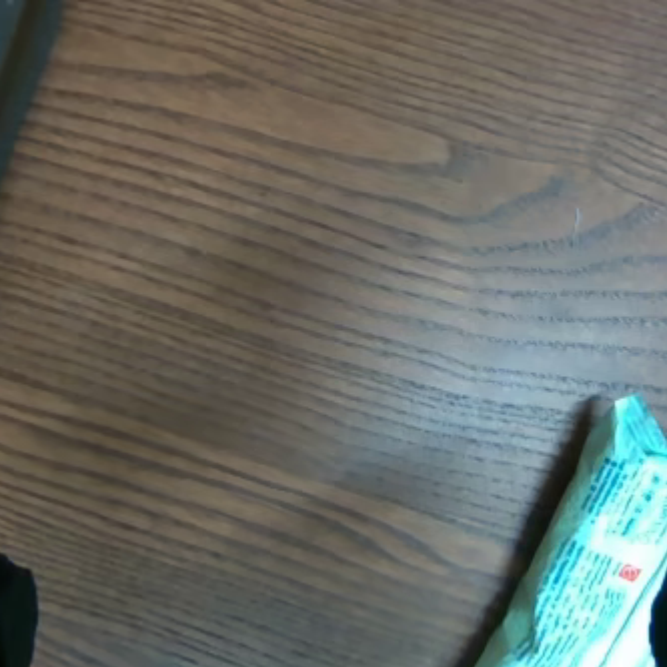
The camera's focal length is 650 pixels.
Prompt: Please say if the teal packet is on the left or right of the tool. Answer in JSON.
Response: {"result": "right"}

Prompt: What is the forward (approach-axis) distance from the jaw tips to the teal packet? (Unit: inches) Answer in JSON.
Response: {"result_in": 3.0}

